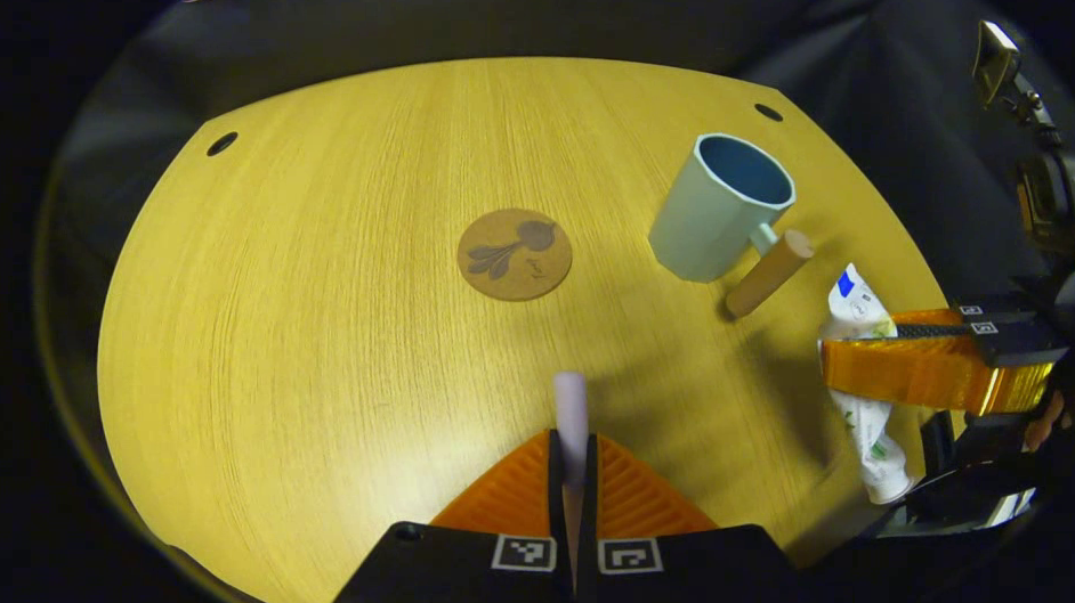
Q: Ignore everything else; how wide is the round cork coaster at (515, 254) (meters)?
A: About 0.082m
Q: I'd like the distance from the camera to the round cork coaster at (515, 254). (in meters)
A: About 0.256m
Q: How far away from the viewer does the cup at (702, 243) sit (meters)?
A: About 0.234m
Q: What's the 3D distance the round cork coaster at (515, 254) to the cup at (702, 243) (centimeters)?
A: About 13.1cm
